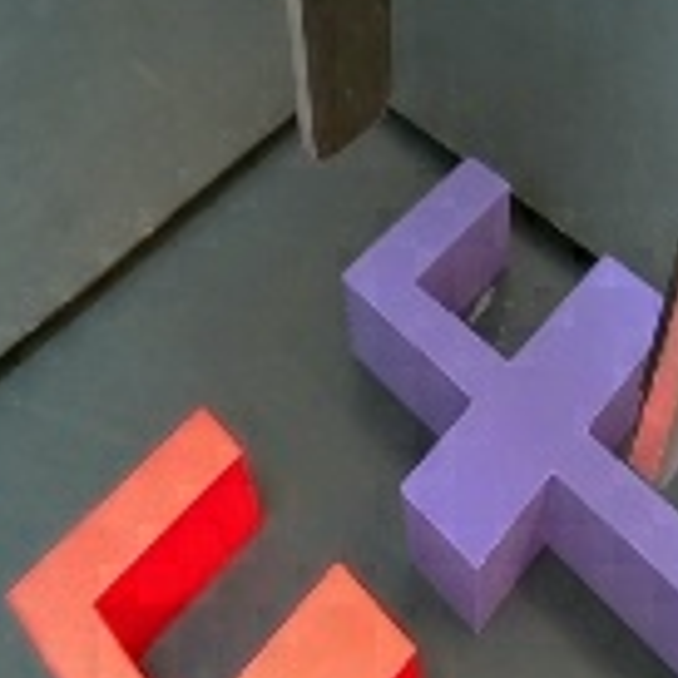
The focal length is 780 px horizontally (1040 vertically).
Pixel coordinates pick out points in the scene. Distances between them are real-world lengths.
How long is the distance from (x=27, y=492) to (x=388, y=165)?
17.6 centimetres

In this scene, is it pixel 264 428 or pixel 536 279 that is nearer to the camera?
pixel 264 428

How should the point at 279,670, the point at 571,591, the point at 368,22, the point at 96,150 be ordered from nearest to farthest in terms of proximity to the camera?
1. the point at 368,22
2. the point at 279,670
3. the point at 571,591
4. the point at 96,150

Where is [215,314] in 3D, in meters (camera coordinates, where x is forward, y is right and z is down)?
(0.314, -0.047, -0.007)

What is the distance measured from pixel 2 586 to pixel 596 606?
190mm

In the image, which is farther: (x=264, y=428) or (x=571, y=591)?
(x=264, y=428)

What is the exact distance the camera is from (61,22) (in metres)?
0.321

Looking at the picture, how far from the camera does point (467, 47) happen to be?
0.335 m

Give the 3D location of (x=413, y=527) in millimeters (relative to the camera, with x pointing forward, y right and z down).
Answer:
(230, 23, 42)

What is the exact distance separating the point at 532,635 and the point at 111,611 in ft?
0.400

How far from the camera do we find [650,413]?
4.92 inches

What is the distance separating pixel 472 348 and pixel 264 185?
0.138m

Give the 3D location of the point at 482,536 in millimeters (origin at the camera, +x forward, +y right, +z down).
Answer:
(212, 40, 41)

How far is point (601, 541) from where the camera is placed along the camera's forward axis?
21.4cm

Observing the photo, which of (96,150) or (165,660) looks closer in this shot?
(165,660)

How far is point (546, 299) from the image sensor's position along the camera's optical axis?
295mm

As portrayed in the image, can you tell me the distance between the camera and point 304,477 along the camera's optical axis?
0.876 ft

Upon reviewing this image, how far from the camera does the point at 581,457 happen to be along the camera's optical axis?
221 mm

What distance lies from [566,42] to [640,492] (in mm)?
154

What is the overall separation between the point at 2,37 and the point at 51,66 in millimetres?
18

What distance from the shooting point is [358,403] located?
0.281 meters

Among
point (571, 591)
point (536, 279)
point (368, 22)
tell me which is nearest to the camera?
point (368, 22)

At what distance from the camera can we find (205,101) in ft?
1.130
